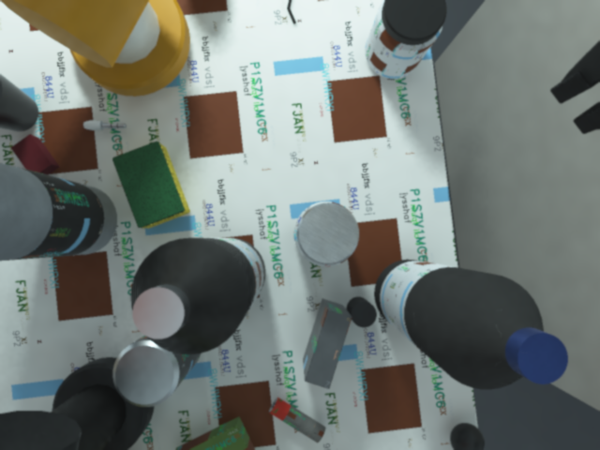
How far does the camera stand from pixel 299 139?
0.582 m

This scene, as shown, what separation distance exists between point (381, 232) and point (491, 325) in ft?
0.937

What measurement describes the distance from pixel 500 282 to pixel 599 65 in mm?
183

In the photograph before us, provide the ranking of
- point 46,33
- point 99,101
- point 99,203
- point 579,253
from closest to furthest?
1. point 46,33
2. point 99,203
3. point 99,101
4. point 579,253

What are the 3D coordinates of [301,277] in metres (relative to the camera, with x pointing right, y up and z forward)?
(0.002, -0.066, 0.577)

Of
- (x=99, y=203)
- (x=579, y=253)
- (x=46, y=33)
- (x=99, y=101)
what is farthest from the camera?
(x=579, y=253)

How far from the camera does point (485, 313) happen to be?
0.310 m

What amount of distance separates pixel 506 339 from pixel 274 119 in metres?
0.397

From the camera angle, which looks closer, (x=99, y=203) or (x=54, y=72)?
(x=99, y=203)

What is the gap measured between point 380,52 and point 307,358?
363mm

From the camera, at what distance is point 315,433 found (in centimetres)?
55.1

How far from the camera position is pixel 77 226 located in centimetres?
47.1

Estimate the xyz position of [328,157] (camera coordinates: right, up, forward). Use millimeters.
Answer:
(37, 87, 582)

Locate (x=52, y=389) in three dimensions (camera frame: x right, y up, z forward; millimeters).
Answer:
(-310, -206, 568)

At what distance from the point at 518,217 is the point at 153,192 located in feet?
2.337

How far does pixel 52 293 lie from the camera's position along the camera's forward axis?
57.1 cm

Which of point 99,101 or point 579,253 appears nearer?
point 99,101

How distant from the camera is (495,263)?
103.7 centimetres

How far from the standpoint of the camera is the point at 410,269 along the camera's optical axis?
0.482m

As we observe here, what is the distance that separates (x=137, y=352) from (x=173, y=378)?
44 mm

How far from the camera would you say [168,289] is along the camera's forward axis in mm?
265

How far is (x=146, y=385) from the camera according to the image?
0.450 meters
